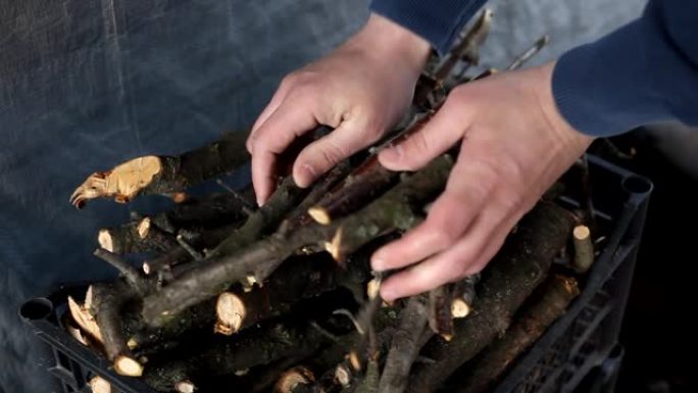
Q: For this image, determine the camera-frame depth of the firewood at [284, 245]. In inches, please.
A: 38.6 inches
